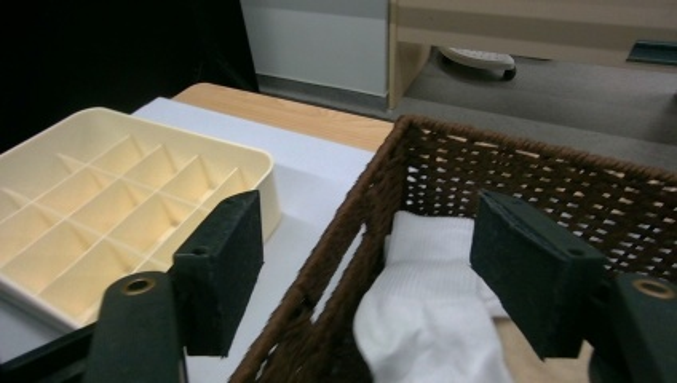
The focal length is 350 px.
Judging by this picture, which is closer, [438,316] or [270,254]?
[438,316]

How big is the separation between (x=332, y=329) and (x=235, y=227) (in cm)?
18.2

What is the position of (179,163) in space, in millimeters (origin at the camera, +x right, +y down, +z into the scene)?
(-190, -33, 415)

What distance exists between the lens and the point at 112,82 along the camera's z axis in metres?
1.217

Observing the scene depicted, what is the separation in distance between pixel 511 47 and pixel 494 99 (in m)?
0.386

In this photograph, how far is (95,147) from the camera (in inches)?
17.41

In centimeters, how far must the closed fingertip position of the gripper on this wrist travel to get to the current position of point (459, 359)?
15.5

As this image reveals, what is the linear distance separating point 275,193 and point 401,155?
13.0 cm

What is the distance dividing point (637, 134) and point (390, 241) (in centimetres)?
153.9

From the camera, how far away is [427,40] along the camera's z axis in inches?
52.32

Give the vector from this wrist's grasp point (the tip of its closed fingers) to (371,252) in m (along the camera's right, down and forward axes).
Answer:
(0.018, 0.042, 0.164)

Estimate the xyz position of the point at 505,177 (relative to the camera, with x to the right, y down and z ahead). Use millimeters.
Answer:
(132, -11, 273)

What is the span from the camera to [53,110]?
108.1 centimetres

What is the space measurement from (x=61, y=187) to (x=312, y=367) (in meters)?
0.340

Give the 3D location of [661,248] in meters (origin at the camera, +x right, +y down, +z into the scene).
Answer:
(0.235, 0.041, 0.250)

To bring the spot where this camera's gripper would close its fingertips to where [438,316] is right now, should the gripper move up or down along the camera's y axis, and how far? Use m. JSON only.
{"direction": "down", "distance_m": 0.076}

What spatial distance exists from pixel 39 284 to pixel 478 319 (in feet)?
1.254

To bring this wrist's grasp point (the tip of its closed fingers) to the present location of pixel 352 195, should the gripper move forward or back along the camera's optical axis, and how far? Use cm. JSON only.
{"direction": "forward", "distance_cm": 10.8}

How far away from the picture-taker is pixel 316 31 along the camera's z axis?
1.478 meters

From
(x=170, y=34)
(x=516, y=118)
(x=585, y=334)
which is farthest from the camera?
(x=516, y=118)

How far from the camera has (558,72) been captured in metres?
1.695

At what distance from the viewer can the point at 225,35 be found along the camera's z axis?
4.741 ft

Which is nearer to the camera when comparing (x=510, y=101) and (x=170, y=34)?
(x=170, y=34)

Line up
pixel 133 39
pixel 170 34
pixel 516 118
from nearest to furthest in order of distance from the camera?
pixel 133 39 → pixel 170 34 → pixel 516 118

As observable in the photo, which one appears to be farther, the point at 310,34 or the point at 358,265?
the point at 310,34

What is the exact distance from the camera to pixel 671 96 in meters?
1.484

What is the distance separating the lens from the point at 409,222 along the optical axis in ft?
0.994
